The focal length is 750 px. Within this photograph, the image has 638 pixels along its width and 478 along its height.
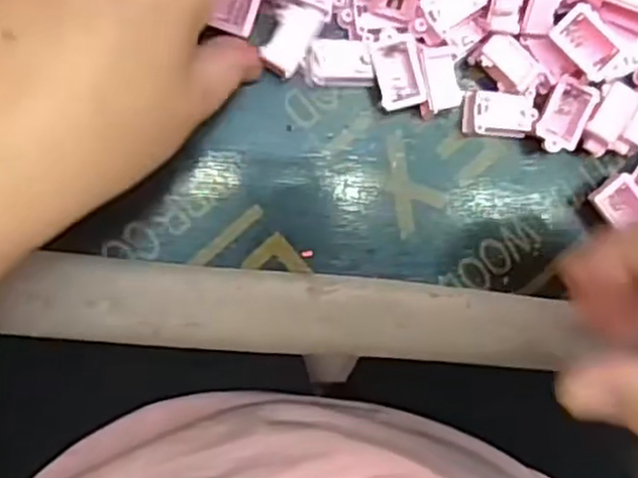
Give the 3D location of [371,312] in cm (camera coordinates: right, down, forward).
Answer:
(2.1, 2.9, 30.2)

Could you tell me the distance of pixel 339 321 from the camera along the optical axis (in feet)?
0.985

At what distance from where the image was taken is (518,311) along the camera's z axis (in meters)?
0.304

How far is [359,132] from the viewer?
0.311 metres

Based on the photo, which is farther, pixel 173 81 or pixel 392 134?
pixel 392 134

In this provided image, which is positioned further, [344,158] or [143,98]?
[344,158]

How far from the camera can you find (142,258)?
0.987 feet

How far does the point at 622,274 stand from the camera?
0.233 metres

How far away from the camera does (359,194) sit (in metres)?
0.311

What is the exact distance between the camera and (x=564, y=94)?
0.311m

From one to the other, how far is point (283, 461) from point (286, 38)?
19.0 centimetres

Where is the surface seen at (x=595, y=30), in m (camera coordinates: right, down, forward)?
(0.108, -0.081, 0.292)

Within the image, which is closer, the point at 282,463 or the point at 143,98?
the point at 143,98

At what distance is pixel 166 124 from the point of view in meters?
0.231

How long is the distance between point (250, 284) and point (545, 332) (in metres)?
0.120

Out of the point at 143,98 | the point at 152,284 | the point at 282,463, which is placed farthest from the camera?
the point at 282,463

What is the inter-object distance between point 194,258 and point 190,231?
0.036 feet

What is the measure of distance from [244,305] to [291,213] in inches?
1.69

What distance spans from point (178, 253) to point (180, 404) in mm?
125

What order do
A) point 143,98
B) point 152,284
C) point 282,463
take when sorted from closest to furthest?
1. point 143,98
2. point 152,284
3. point 282,463

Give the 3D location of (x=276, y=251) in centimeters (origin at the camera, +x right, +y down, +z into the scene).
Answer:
(-1.7, 0.5, 30.8)

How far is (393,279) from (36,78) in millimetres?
159

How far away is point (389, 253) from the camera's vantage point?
31.3 cm
